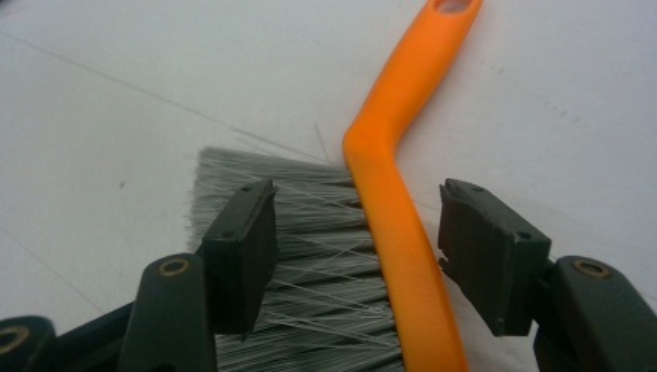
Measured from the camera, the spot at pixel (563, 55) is 14.2 cm away.
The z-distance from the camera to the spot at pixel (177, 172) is 15.3 cm.
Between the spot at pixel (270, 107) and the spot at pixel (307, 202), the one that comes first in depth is the spot at pixel (307, 202).
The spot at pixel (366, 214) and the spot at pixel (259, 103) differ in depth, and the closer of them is the spot at pixel (366, 214).
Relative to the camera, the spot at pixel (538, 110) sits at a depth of 13.3 cm.
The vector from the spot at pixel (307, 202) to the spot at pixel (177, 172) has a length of 7.9 cm.
